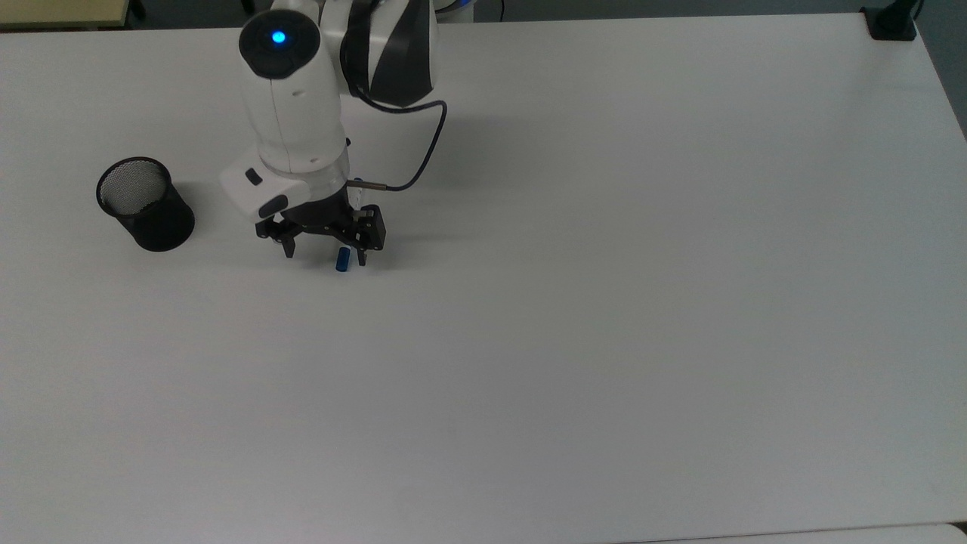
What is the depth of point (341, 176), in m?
0.695
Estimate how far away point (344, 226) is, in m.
0.783
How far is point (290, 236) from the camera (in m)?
0.801
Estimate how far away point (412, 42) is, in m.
0.632
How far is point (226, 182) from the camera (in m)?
0.670
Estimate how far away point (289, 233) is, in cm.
79.5
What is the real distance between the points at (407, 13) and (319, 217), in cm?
23.4
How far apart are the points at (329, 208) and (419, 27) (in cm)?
21.5
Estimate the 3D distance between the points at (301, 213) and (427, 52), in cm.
22.0
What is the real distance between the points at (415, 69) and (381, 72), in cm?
3.2
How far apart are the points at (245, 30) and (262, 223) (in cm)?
27.2
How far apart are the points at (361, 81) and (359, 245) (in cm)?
22.2
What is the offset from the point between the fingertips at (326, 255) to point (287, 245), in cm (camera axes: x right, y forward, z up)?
-4.2, -3.0, 1.1
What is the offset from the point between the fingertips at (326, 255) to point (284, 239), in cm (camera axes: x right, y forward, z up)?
-4.1, -4.5, 1.7
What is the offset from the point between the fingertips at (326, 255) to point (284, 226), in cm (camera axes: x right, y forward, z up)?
-4.2, -4.0, 3.4
